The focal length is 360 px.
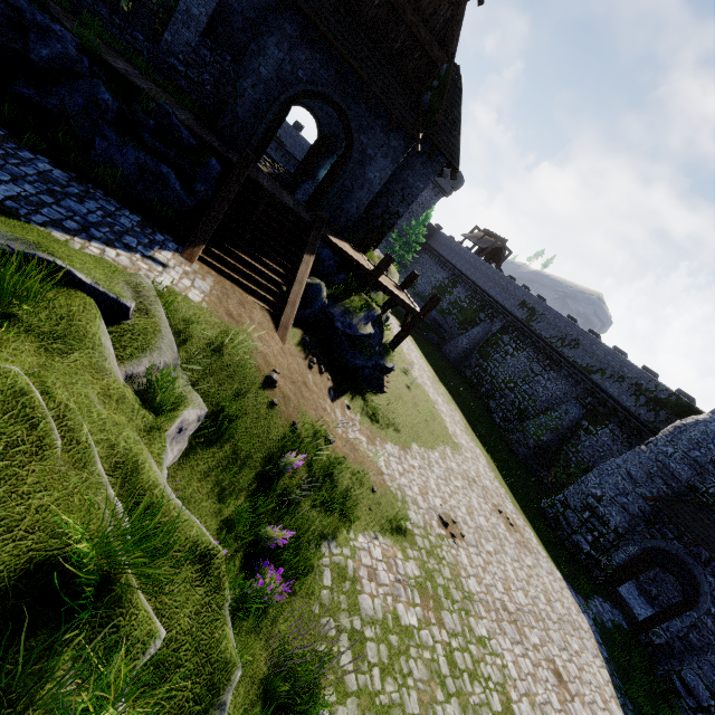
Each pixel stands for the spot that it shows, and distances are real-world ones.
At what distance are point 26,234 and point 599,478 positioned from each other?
25393mm

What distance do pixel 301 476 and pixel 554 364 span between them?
28.2 metres

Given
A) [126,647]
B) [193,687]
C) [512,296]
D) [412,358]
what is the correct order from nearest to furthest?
[126,647] → [193,687] → [412,358] → [512,296]

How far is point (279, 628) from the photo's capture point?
602 centimetres

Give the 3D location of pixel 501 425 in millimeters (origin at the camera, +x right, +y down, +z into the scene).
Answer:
(12586, 5926, 31344)

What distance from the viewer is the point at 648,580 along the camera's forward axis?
2336 cm

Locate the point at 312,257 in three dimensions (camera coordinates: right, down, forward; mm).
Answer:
(-1527, -3374, 12062)

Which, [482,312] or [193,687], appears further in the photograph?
[482,312]

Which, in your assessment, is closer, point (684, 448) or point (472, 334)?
point (684, 448)

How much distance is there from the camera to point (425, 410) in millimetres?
19484

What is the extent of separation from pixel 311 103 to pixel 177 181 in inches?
677

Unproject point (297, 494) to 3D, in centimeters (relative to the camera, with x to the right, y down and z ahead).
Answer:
(-136, 313, 816)

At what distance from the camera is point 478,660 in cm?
852

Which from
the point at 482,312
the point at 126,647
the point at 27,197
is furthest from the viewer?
the point at 482,312

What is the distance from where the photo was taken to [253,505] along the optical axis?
727 cm

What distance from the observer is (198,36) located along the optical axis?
13.6 metres

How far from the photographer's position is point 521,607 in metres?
11.5

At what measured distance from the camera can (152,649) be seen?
3.01m

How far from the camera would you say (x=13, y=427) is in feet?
9.91

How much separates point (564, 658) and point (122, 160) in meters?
18.9

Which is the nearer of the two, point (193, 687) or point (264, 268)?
point (193, 687)

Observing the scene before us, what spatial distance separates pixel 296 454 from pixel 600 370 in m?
26.5

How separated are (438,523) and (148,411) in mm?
10055
